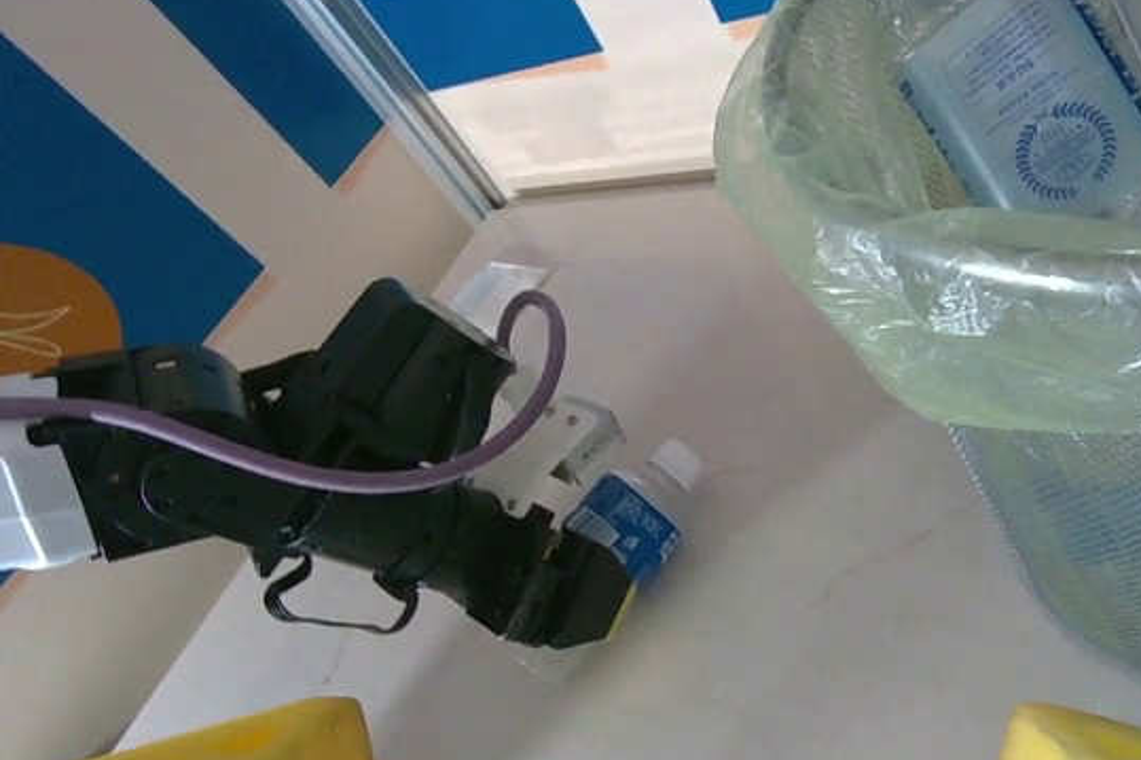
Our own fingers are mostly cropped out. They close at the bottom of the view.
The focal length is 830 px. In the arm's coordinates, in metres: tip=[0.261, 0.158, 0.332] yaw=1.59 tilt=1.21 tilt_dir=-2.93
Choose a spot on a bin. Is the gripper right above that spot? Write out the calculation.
Bin: at (1017, 297)
Going straight down, the gripper lands: below the picture
Gap right in the picture ≈ 0.052 m
Gap up in the picture ≈ 0.089 m
Picture right, in the arm's axes = (cos(yaw), sin(yaw)) = (cos(1.59), sin(1.59)) = (-0.019, 1.000)
Picture up, in the arm's axes = (-sin(yaw), cos(yaw)) = (-1.000, -0.019)
Move = gap right × picture right + gap up × picture up = 0.052 × (-0.019, 1.000) + 0.089 × (-1.000, -0.019) = (-0.090, 0.050) m
New position = tip + move = (0.261, 0.158) + (-0.090, 0.050) = (0.171, 0.208) m
Distance to move = √((-0.090)² + 0.050²) = 0.103 m
Lined up (within 0.02 m)? 0.103 ≥ 0.02, so no
